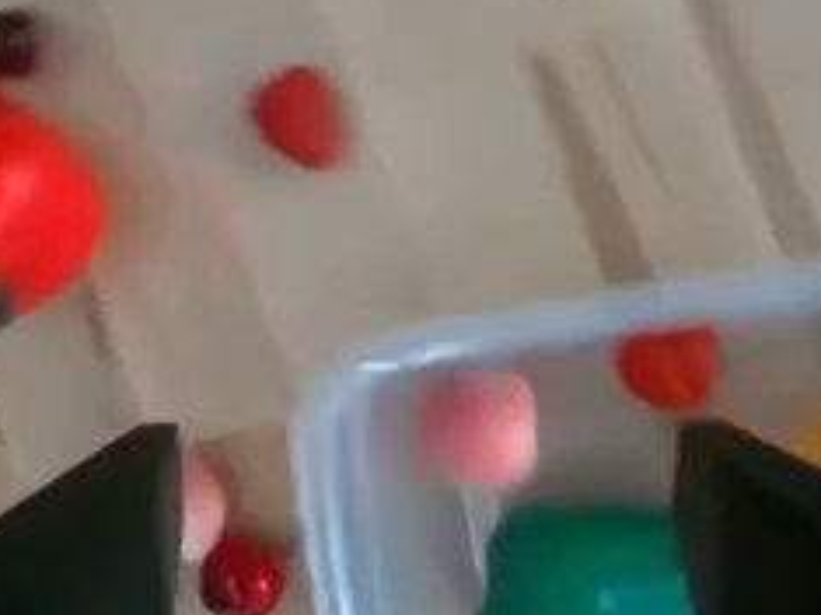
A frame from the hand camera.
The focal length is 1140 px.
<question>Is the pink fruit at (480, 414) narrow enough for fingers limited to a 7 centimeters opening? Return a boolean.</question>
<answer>True</answer>
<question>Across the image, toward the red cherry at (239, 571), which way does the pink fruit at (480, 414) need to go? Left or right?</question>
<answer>Left.</answer>
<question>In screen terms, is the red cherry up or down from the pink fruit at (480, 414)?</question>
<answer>Down.</answer>
